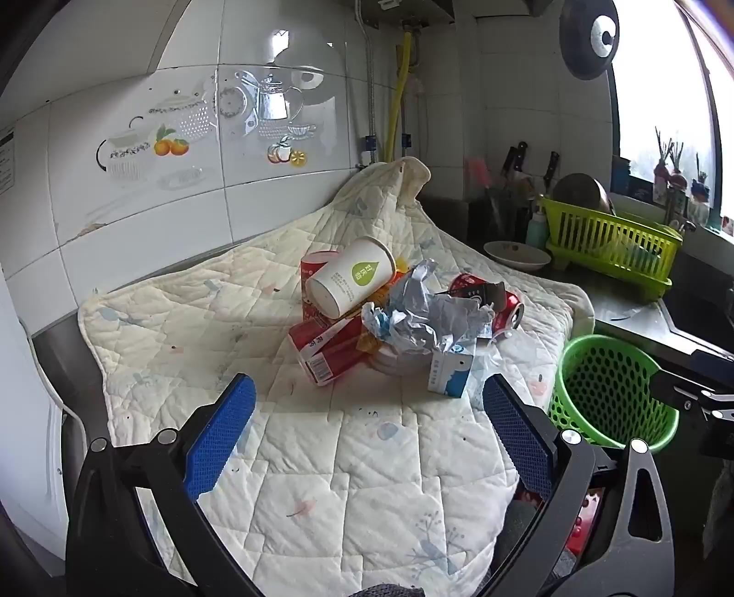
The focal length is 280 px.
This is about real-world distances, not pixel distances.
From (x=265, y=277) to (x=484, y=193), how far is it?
2.295ft

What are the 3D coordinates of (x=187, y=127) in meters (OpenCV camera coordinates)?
(-0.307, -0.285, 0.341)

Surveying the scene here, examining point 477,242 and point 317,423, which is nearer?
point 317,423

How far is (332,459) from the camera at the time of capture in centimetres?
22.7

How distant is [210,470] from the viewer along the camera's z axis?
0.213ft

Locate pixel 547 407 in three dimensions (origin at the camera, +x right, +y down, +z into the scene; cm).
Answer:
(21.6, 13.5, 27.6)

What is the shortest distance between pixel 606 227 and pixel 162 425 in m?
0.907

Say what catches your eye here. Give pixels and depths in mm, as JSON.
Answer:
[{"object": "cream quilted cloth", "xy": [321, 459], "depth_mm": 227}, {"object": "red carton", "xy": [326, 354], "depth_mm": 290}, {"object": "white paper cup", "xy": [351, 276], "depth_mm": 291}]

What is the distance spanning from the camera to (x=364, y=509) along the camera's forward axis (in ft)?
0.598

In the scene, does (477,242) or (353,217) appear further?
(477,242)

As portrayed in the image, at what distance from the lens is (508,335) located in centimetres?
37.9

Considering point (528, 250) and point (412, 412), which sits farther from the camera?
point (528, 250)

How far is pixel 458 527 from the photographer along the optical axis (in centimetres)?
16.0

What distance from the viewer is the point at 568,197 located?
565mm

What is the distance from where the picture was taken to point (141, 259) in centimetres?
35.6

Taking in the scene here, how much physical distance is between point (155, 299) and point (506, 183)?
1.086 m

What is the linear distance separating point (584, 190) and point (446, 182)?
17.29 inches

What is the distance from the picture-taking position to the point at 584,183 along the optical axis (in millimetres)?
528
